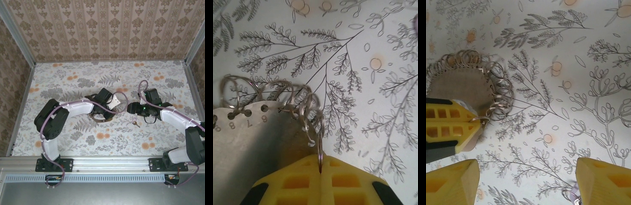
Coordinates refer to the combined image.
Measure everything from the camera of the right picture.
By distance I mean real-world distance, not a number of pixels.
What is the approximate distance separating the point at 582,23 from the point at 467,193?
5.83 inches

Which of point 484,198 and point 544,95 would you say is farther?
point 484,198

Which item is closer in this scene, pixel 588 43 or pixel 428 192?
pixel 428 192

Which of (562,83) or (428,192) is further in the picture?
(562,83)

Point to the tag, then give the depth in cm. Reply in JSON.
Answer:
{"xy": [572, 196], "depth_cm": 14.9}

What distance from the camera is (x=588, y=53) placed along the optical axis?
140 millimetres

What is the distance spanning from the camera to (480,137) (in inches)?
8.48

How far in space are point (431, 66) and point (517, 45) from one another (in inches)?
7.15

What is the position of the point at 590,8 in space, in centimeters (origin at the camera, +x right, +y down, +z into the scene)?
(5.1, -7.9, 13.9)

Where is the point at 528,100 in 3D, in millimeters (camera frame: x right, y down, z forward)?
(-1, -2, 175)

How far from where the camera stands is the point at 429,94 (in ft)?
0.92

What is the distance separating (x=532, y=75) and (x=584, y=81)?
53 mm

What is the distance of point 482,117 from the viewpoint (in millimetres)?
181

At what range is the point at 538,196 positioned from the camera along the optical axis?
0.557 feet

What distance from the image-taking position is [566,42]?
0.493 feet

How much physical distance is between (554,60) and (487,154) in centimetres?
13.9

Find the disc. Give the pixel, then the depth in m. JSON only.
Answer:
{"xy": [456, 87], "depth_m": 0.239}

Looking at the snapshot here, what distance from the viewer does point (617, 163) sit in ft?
0.43

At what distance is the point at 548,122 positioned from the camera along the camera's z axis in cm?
16.2
